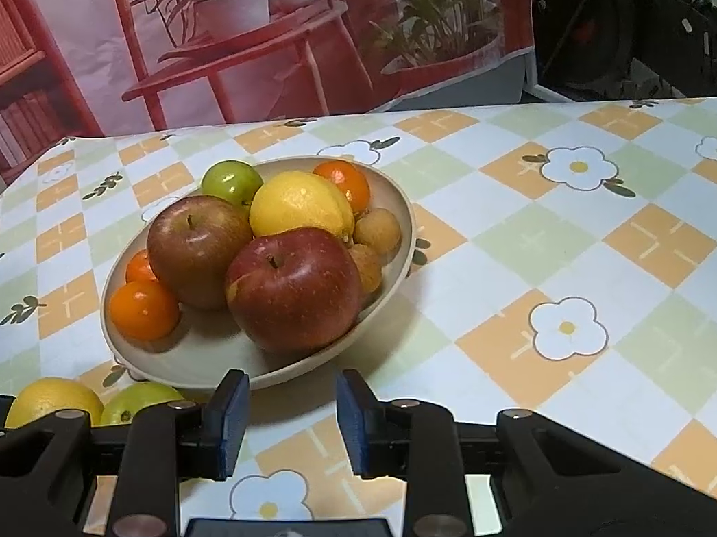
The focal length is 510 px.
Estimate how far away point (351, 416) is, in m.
0.11
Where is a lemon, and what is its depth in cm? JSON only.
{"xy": [290, 201], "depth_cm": 27.6}
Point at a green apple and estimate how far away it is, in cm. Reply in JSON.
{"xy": [229, 179], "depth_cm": 34.2}
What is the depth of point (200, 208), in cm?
28.4
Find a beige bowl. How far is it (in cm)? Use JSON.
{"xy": [206, 346], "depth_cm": 28.7}
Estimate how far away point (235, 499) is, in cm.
21.2
